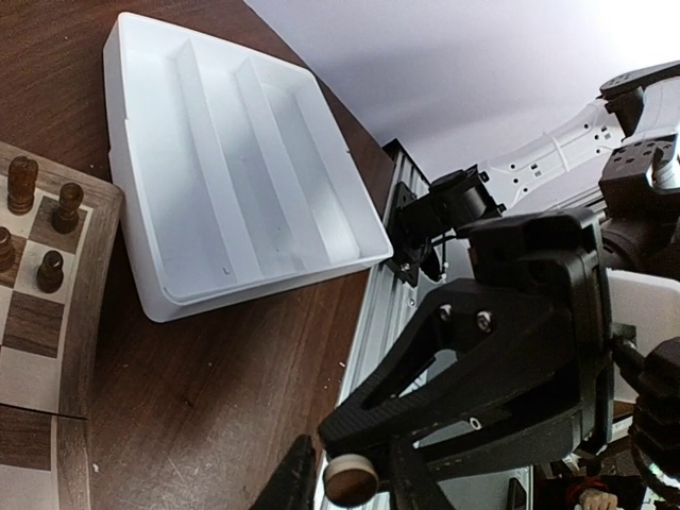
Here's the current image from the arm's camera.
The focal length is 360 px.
the surface at (295, 117) vs the surface at (522, 252) closest: the surface at (522, 252)
how much farther the surface at (507, 187) is than the surface at (53, 153): 9 inches
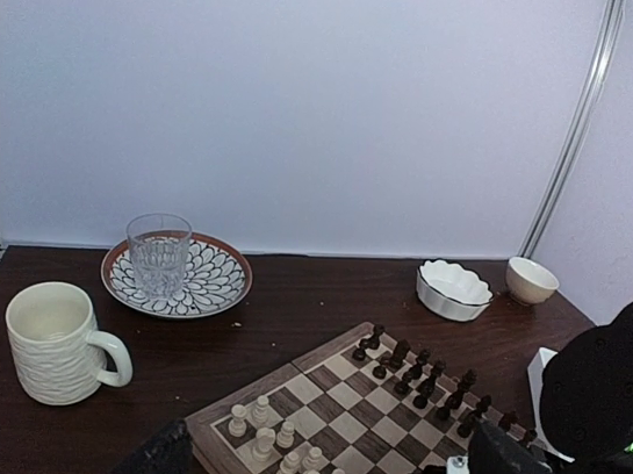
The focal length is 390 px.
the surface at (92, 432) vs the surface at (536, 206) closest: the surface at (92, 432)
how much farther the surface at (549, 282) is than the surface at (462, 399): 12 inches
